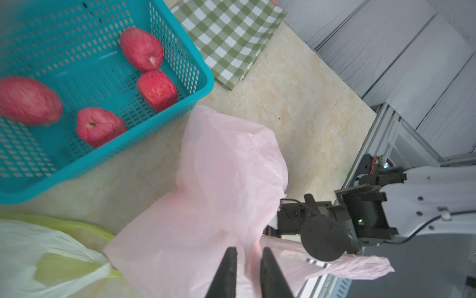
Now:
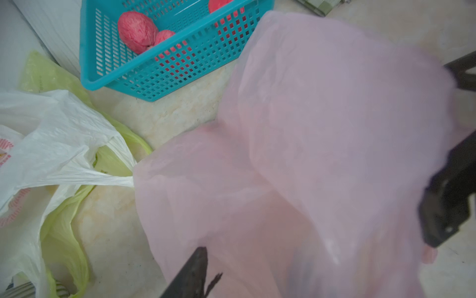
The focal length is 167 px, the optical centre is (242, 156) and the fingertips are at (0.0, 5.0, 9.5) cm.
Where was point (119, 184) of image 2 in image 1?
[90, 282]
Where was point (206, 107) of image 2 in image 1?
[153, 170]
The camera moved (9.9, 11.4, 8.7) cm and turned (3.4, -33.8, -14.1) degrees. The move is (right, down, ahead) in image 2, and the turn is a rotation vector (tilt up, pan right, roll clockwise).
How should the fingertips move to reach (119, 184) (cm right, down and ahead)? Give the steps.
Same point in image 1: (90, 282)
Lens distortion: small
Corrected for the turn = (90, 282) rotated by (-3.4, 33.8, 14.1) degrees = (196, 238)
Disparity in x = 196 - 119 = 77 px
Pixels from centre = 196 - 242 = -46 px
Depth = (focal length * move right - pixels from centre * move ahead) / disparity = (167 * 9.9 - (-46) * 8.7) / 77 = (1653.3 - (-400.2)) / 77 = 2053.5 / 77 = 26.7 cm
Right of the camera ≈ -19.9 cm
Down from the camera ≈ 4.1 cm
From the fingertips = (right, down, depth) - fingertips = (-19.9, 4.1, 26.7) - (0.0, 5.0, 9.5) = (-19.9, -0.9, 17.2) cm
Would closing now pinch that exact spot? no
